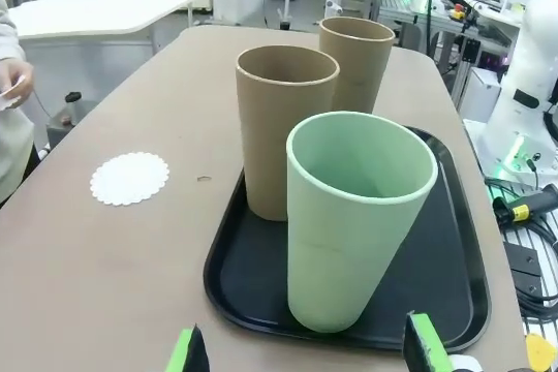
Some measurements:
The width across the mint cup at pixel (357,219) works out to 7 centimeters.
Measured from the camera, the mint cup at pixel (357,219) is 19 centimeters away.
